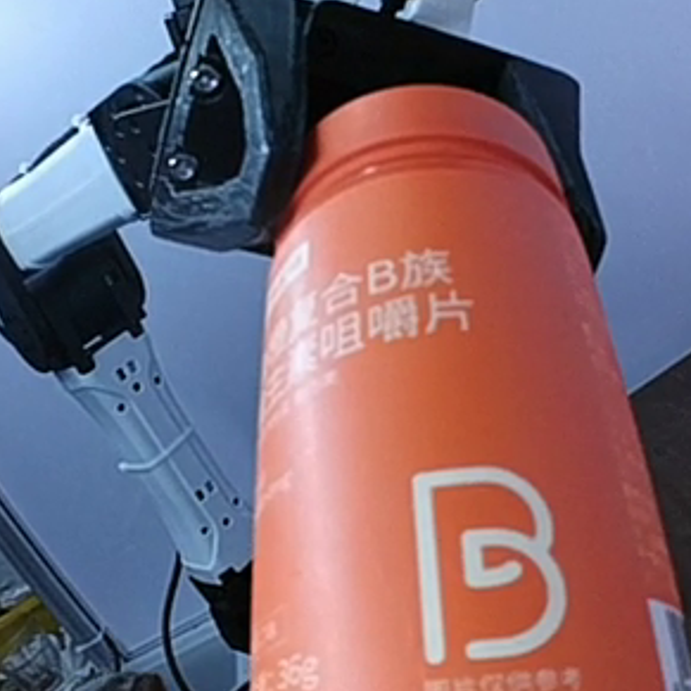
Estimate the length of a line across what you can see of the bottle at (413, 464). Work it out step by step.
True size ≈ 4.7 cm
Endpoints: (259, 479), (639, 444)
Size in the image = √((639 - 259)² + (479 - 444)²) = 382 px
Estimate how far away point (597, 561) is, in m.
0.078
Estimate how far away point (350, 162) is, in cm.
12.1
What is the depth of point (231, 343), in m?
0.796
